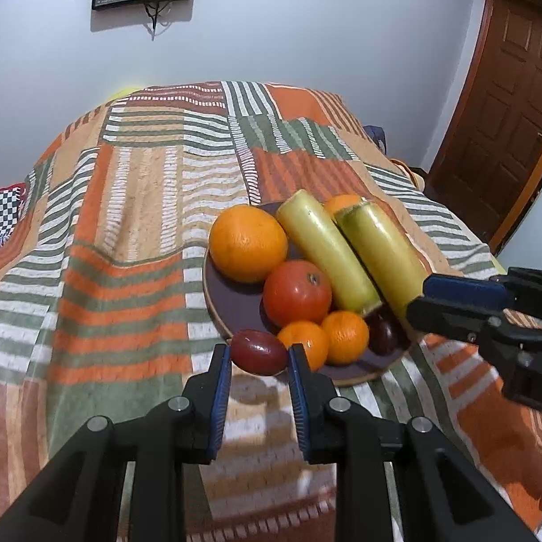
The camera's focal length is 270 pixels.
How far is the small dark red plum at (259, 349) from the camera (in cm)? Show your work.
Real size ~ 2.0 cm
Opposite edges: (259, 330), (259, 375)
Apparent size = 375 - 330 = 45 px
Depth = focal length * real size / apparent size = 270 * 2.0 / 45 = 12.0 cm
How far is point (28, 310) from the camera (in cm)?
16.7
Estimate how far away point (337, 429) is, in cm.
7.0
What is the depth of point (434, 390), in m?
0.171
